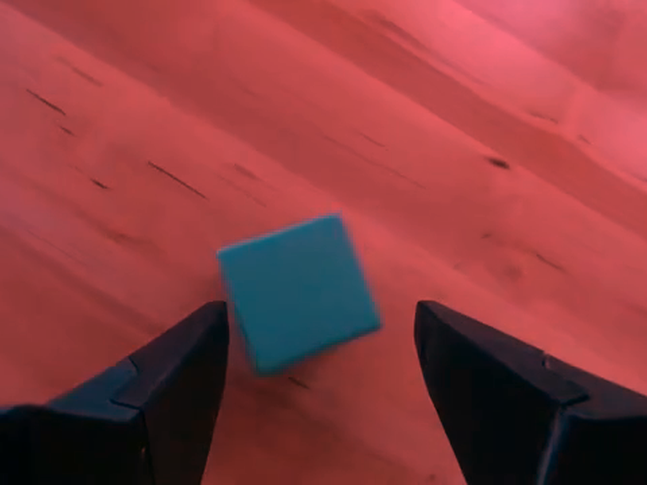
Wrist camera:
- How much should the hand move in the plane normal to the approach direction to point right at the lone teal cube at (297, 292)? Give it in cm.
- You'd go 0.8 centimeters left and 1.0 centimeters up.
